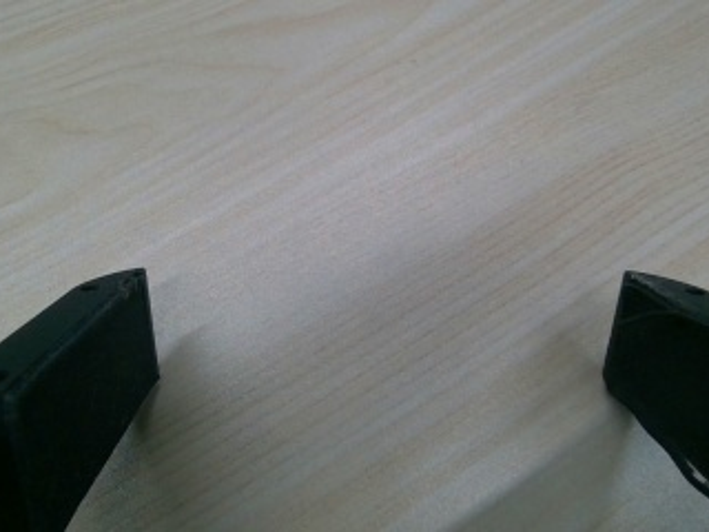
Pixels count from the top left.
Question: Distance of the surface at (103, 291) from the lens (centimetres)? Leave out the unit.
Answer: 7.7

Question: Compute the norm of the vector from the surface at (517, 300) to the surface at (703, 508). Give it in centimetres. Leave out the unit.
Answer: 4.9

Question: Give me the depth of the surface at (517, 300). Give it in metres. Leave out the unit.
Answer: 0.112

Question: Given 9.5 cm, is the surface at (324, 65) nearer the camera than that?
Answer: No.

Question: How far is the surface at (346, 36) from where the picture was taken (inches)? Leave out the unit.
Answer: 5.8

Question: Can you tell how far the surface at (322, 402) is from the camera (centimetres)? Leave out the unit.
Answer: 10.1

